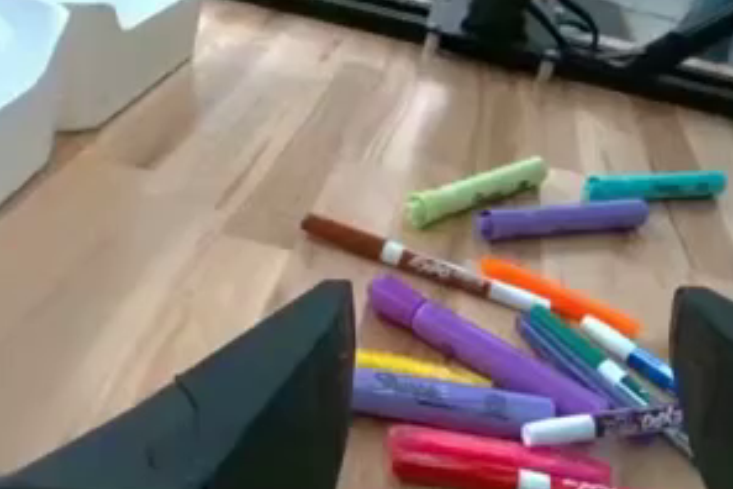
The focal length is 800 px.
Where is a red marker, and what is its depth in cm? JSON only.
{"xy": [514, 485], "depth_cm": 28.9}
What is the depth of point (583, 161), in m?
0.593
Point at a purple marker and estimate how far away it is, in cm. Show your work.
Location: (405, 307)
Endpoints: (371, 287), (584, 411)
Size in the image = √((584 - 371)² + (411 - 287)²) = 246 px
True size ≈ 11.2 cm
Depth = focal length · true size / size in the image = 800 · 11.2 / 246 = 36.4 cm
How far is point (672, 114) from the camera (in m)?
0.728
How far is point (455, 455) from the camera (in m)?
0.294
